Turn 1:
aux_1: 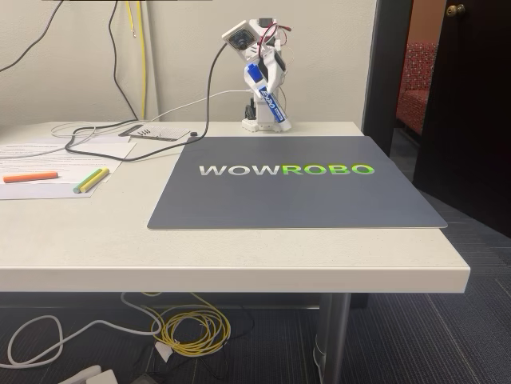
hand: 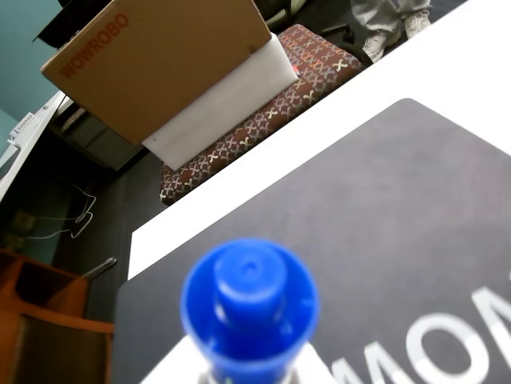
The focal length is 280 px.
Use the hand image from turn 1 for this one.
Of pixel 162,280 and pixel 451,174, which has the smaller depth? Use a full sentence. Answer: Of pixel 162,280 and pixel 451,174, the camera is closer to pixel 451,174.
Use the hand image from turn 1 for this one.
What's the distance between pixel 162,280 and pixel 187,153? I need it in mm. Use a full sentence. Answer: Pixel 187,153 lies at a distance from pixel 162,280 of about 460 millimeters.
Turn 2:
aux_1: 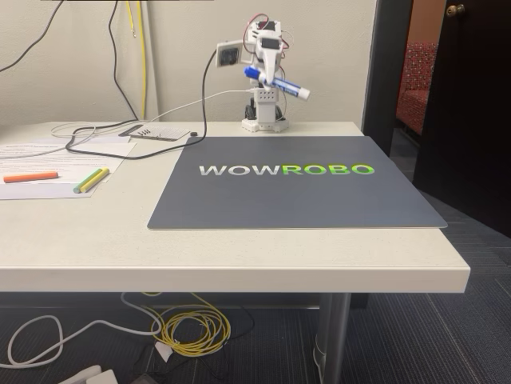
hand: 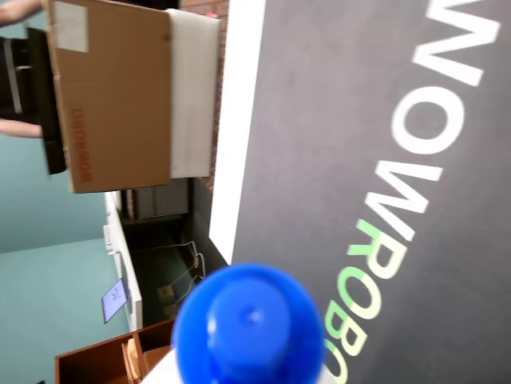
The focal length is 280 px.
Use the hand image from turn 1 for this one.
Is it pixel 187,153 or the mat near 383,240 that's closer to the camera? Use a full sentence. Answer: Comparing how far pixel 187,153 and the mat near 383,240 are from the camera, the nearer is the mat near 383,240.
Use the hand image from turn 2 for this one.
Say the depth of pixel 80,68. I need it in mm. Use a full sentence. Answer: From where the picture was taken, pixel 80,68 is about 546 millimeters away.
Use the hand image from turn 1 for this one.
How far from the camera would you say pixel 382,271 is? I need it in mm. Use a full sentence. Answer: In camera coordinates, pixel 382,271 has a depth of 196 millimeters.
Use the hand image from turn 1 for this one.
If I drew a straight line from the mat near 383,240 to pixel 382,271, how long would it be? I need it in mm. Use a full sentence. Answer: A straight line from the mat near 383,240 to pixel 382,271 would be 23 millimeters long.
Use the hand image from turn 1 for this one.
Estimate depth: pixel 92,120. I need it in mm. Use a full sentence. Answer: Pixel 92,120 has a depth from the camera of 2038 millimeters.
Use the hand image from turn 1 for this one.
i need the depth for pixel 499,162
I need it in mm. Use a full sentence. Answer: The photo places pixel 499,162 at a depth of 192 millimeters.
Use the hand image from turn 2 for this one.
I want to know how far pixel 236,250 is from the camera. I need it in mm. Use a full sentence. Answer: Seen from the camera, pixel 236,250 lies at a depth of 399 millimeters.
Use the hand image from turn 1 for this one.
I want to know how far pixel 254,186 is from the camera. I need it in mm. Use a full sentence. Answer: The depth of pixel 254,186 is 319 millimeters.
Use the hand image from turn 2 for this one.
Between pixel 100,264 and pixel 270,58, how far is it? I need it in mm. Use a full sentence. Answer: The 3D distance between pixel 270,58 and pixel 100,264 comes to 2976 millimeters.
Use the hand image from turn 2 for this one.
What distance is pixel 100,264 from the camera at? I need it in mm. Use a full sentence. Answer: Measured from the camera, pixel 100,264 is 2712 millimeters away.
